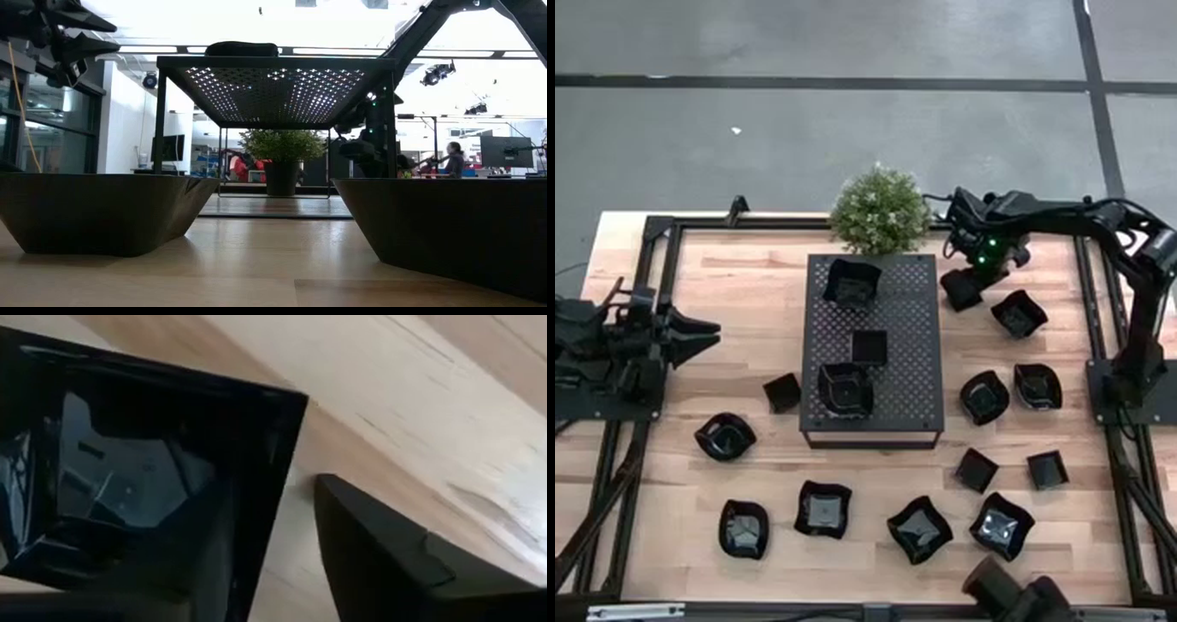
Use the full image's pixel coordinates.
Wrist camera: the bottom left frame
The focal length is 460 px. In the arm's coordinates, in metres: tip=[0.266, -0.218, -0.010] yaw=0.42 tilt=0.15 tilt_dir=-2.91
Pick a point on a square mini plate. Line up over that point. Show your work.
Square mini plate: pixel (128, 476)
Where the gripper would land: (282, 485)
Offset right in the image ≈ -0.038 m
Offset up in the image ≈ 0.001 m
Image right, in the arm's axes = (cos(yaw), sin(yaw)) = (cos(0.42), sin(0.42)) = (0.913, 0.408)
Image up, in the arm's axes = (-sin(yaw), cos(yaw)) = (-0.408, 0.913)
Move = offset right * image right + offset up * image up = -0.038 * (0.913, 0.408) + 0.001 * (-0.408, 0.913) = (-0.035, -0.015) m
Goal = tip + move = (0.266, -0.218) + (-0.035, -0.015) = (0.231, -0.233) m
Distance to move = sqrt((-0.035)^2 + (-0.015)^2) = 0.038 m
Lined up to begin with (within 0.02 m)? 0.038 >= 0.02, so no
